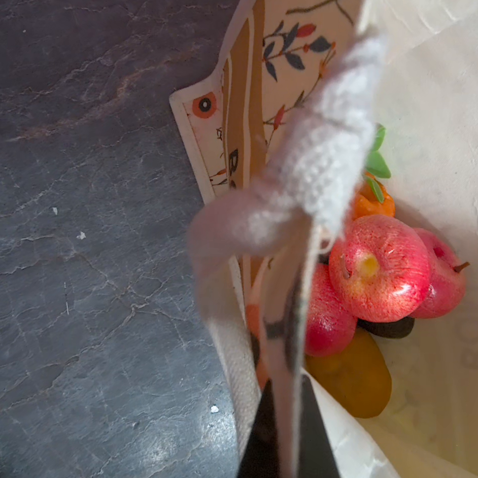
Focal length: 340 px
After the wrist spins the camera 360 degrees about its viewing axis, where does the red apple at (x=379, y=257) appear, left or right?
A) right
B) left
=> A)
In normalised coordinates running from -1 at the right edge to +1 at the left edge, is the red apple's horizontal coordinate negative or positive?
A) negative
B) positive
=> A)
